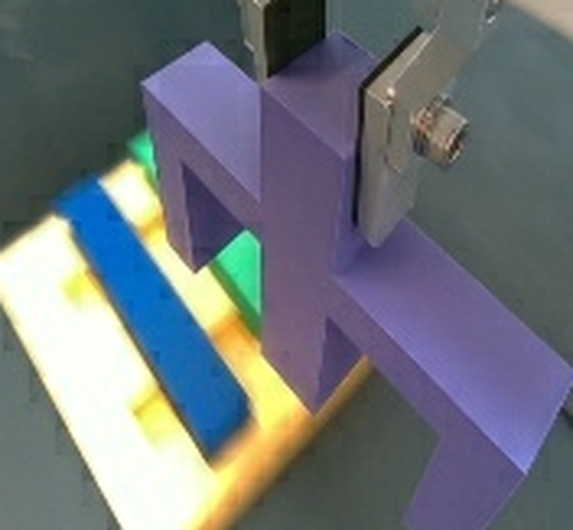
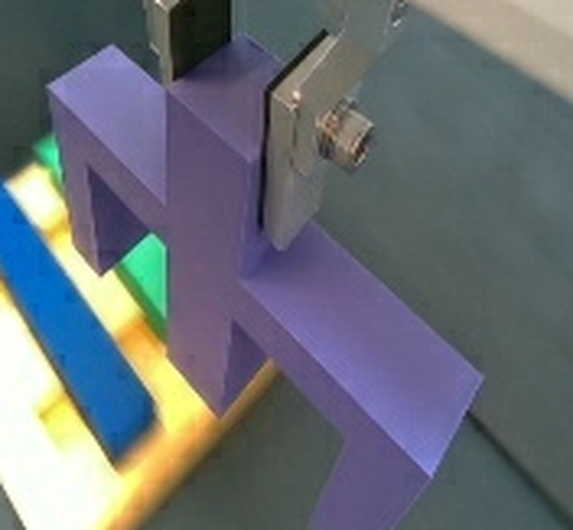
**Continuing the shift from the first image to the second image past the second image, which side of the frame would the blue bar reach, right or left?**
Left.

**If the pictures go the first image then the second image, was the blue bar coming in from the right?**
Yes.

